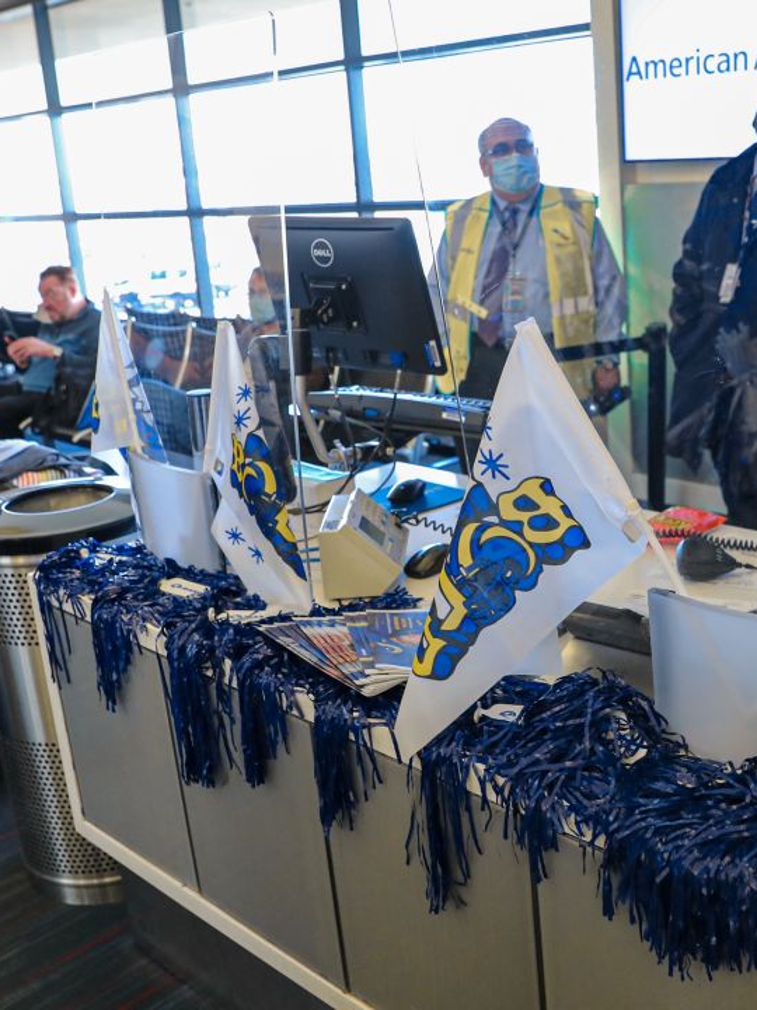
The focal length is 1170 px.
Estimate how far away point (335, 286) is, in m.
2.13
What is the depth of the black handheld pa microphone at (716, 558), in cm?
185.7
